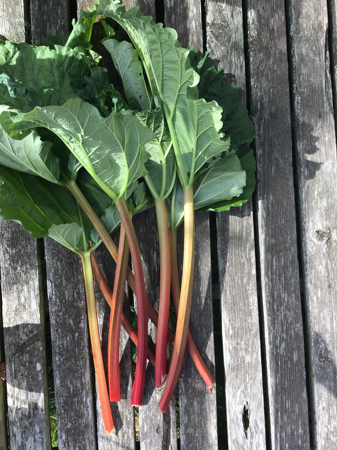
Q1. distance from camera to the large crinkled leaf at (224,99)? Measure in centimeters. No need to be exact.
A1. The large crinkled leaf at (224,99) sits about 64 centimeters away.

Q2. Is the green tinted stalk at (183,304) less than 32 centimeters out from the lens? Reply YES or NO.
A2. NO.

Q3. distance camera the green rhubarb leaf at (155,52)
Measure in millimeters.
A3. 572 millimeters.

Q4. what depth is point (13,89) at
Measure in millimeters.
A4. It's 536 millimeters away.

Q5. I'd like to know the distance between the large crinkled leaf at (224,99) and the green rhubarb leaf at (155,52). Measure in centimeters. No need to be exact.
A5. Best guess: 14 centimeters.

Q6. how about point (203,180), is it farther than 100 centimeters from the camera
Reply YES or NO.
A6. NO.

